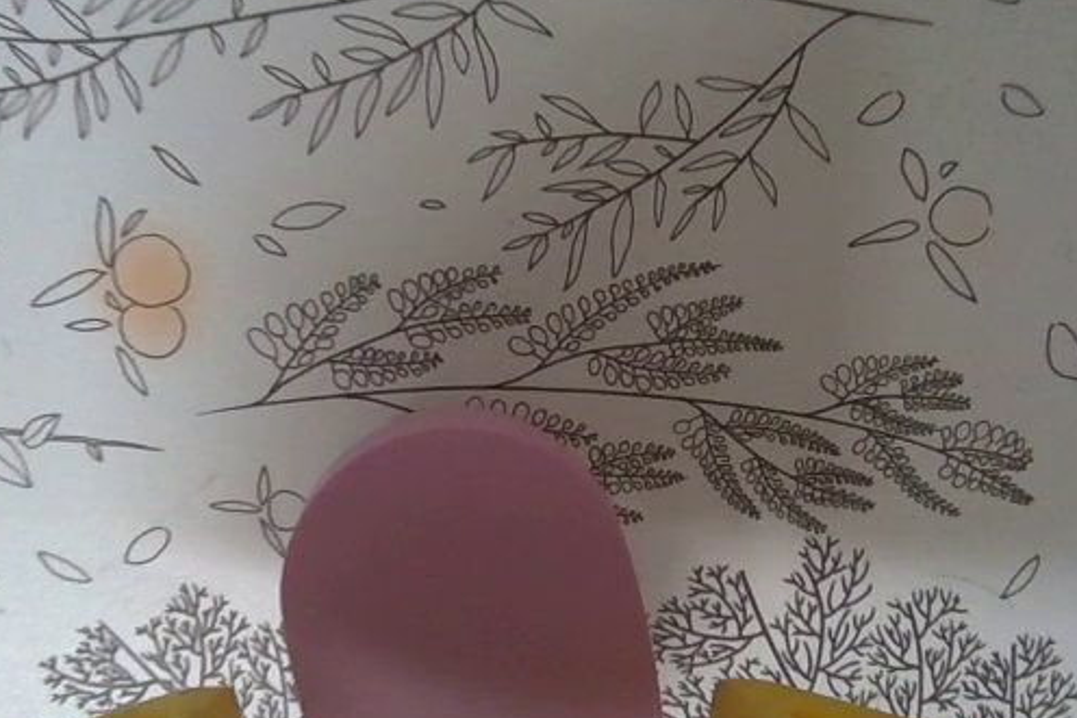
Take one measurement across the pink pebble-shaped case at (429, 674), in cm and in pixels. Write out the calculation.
Actual size ≈ 3.9 cm
Edge pixels: (302, 706), (646, 620)
Size in the image = sqrt((646 - 302)^2 + (706 - 620)^2) = 355 px
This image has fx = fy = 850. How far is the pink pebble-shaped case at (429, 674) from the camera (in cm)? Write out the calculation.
Depth = focal length * actual size / size in the image = 850 * 3.9 / 355 = 9.3 cm
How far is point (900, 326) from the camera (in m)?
0.11
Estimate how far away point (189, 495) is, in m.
0.12
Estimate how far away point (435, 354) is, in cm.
11.4
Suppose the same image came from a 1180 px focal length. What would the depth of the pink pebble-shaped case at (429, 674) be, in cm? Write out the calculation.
Depth = focal length * actual size / size in the image = 1180 * 3.9 / 355 = 13.0 cm
